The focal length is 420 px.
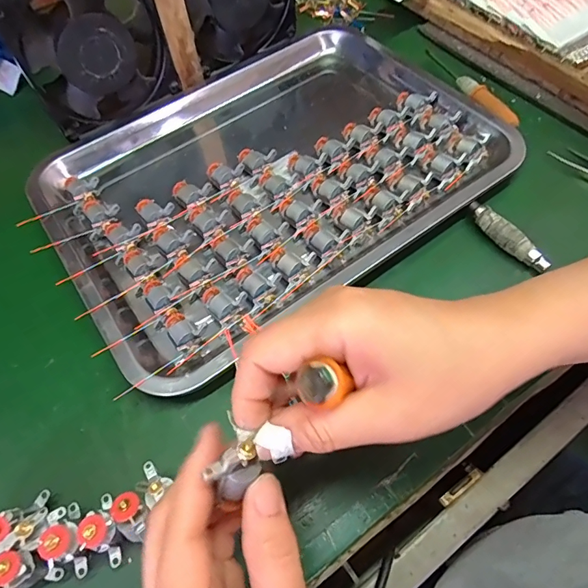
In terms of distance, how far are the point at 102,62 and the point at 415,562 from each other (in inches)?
17.50

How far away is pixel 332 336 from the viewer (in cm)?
15.5

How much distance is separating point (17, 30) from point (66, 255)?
17.6cm

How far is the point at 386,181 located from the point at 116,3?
0.28 meters

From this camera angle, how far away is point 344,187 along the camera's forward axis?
33.5 cm

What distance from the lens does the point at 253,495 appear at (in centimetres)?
16.8

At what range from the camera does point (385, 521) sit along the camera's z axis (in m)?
0.23

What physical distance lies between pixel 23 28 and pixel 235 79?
0.20m

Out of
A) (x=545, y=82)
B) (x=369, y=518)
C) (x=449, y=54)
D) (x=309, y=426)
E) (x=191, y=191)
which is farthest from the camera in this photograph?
(x=449, y=54)

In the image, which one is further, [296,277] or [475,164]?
[475,164]

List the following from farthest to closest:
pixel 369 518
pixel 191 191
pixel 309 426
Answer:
pixel 191 191
pixel 369 518
pixel 309 426

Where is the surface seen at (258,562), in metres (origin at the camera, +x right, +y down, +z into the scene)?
(-0.013, 0.101, 0.159)

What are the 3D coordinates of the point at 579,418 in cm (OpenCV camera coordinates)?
(19.6, 8.5, 29.1)

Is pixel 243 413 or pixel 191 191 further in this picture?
pixel 191 191

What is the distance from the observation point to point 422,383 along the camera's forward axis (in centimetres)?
15.4

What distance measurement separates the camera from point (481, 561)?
0.36 metres

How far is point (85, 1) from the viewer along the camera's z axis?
329 millimetres

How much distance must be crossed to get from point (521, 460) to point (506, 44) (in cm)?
36.3

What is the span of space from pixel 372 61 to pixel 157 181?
0.861 feet

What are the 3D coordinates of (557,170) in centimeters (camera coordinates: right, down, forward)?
(21.8, -10.2, 35.2)

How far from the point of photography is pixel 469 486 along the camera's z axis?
10.89 inches

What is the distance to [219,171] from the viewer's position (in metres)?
0.35

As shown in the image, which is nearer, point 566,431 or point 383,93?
point 566,431
